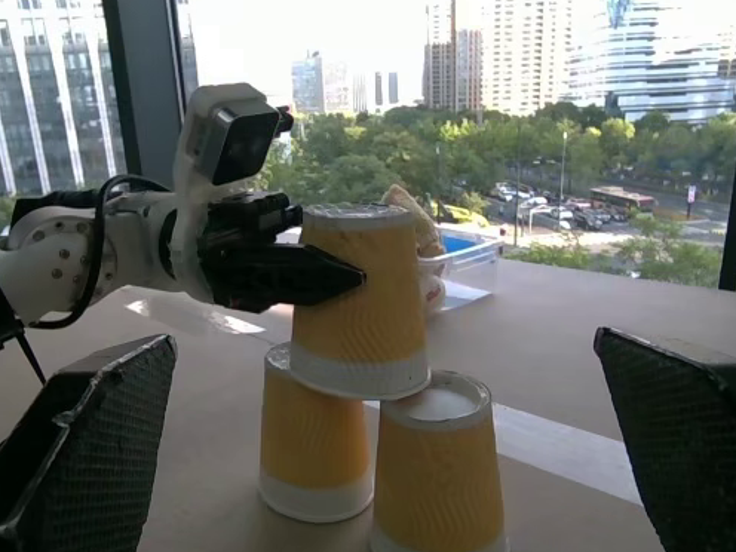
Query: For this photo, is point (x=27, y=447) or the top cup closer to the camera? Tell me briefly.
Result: Of point (x=27, y=447) and the top cup, nearest the camera position is point (x=27, y=447).
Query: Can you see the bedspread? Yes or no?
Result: no
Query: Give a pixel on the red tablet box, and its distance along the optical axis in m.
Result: I can't spot any red tablet box.
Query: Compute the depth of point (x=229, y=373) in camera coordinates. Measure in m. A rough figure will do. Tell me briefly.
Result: From the viewpoint of this photo, point (x=229, y=373) is 0.50m away.
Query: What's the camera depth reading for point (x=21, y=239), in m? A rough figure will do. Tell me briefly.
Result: Point (x=21, y=239) is at a depth of 0.33m.
